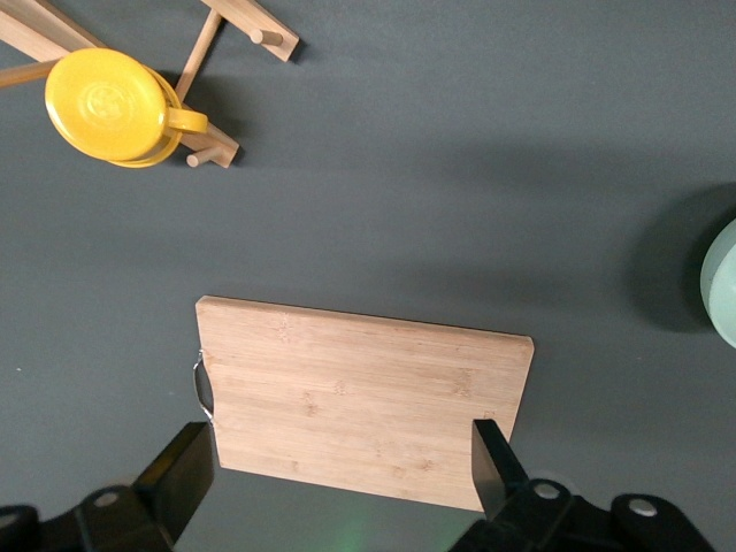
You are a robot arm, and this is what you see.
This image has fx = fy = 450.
(1) The cutting board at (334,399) — left of the gripper or not?
(a) No
(b) Yes
Solution: b
(2) The yellow cup — left of the gripper or not?
(a) No
(b) Yes
Solution: b
(3) The pale green bowl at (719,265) — left of the gripper or not?
(a) Yes
(b) No
Solution: b
(4) Determine if the end effector, advanced 0.06 meters along its pointing direction, would still be short of the yellow cup.
(a) No
(b) Yes
Solution: b
